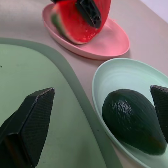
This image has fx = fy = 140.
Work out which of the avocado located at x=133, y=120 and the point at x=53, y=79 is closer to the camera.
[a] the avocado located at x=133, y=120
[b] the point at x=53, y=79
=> a
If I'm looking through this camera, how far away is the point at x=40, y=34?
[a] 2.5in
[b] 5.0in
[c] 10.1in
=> c
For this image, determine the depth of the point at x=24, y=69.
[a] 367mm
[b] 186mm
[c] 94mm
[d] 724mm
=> b
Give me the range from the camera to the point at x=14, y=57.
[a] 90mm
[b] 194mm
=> b
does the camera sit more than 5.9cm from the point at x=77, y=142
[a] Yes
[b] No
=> a
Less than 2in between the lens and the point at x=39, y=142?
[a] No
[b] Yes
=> a
